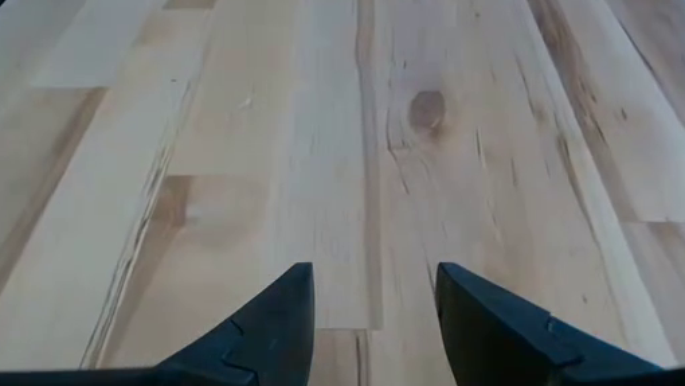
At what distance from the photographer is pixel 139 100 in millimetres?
208

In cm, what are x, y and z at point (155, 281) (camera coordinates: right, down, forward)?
(-6.5, 3.1, 15.0)

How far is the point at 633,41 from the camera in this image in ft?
0.743

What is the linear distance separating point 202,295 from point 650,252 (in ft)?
0.513

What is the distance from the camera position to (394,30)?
0.237 meters

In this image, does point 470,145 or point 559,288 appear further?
point 470,145

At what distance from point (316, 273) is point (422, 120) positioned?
0.284ft

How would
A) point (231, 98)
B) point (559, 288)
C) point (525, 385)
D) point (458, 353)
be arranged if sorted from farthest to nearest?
point (231, 98) → point (559, 288) → point (458, 353) → point (525, 385)

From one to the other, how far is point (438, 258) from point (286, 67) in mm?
125

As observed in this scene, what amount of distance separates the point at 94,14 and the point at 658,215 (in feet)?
0.984

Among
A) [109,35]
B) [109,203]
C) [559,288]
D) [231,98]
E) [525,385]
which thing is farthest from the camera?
[109,35]

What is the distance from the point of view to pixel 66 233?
0.163 meters

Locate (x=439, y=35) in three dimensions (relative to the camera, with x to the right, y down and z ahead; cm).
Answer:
(5.2, -8.3, 23.4)

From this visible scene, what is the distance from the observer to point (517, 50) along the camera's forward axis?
0.224 meters

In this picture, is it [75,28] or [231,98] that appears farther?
[75,28]

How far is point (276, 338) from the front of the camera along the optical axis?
6.8cm

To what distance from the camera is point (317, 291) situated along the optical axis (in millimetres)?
146

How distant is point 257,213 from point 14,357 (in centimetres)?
9.0

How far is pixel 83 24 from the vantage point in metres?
0.248

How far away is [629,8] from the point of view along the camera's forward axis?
24.5 centimetres

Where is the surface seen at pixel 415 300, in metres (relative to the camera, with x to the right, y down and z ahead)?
(0.024, 0.036, 0.144)

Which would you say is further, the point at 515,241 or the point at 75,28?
the point at 75,28
